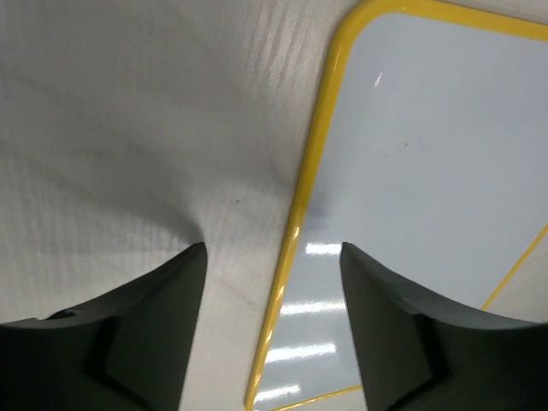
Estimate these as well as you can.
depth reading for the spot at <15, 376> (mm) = 46
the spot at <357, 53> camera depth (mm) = 124
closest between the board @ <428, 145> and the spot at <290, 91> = spot at <290, 91>
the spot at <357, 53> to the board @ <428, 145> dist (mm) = 64
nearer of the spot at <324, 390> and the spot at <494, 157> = spot at <494, 157>
